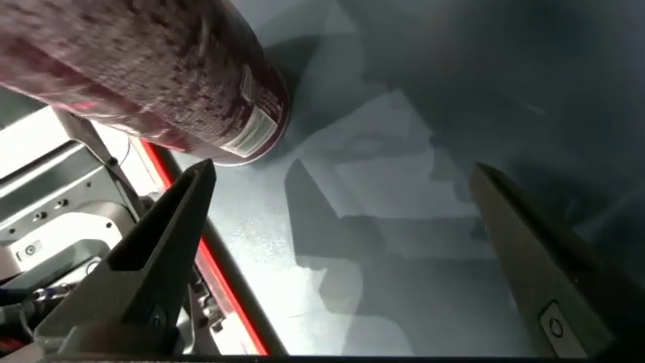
What's the camera depth reading for the spot at pixel column 472, row 275, in centimeters? Number only.
=> 17.9
Figure out whether the spot at pixel column 598, row 168 or the spot at pixel column 23, row 56 is nearer the camera.
=> spot at pixel column 23, row 56
Going by depth from the camera, is the spot at pixel column 201, row 193 the nearer one relative to the spot at pixel column 386, row 161?
=> yes
Say how far the spot at pixel column 201, row 193 is from the spot at pixel column 472, row 275. In centimeters, please. Number only.
=> 14.8
What's the camera depth reading for the spot at pixel column 445, row 107, in centimeters? Number only.
=> 19.0
How far are the spot at pixel column 630, row 175 and the spot at pixel column 445, row 107 from each other, in centimeters? Number only.
=> 10.2
Is the spot at pixel column 630, row 175 more than 11 cm from where the picture was taken?
=> yes
